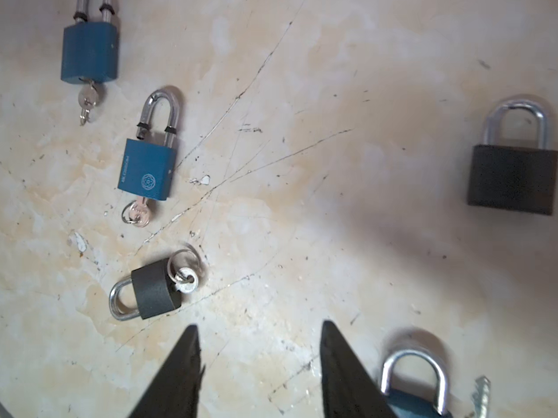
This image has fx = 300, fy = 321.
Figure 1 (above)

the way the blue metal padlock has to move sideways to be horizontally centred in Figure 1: right.
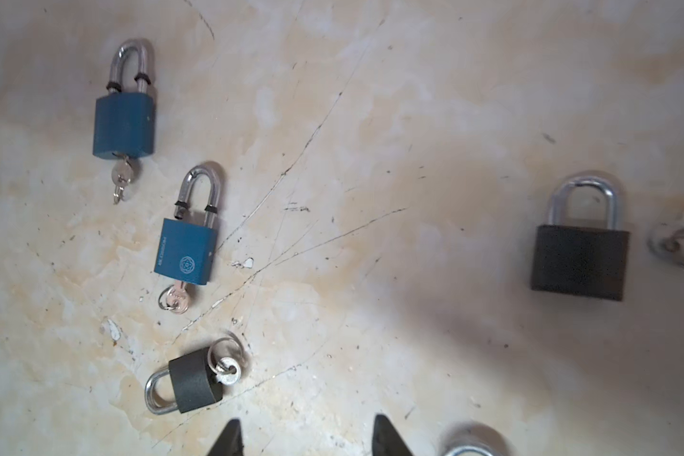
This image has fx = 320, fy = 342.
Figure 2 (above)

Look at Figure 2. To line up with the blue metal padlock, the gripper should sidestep left.
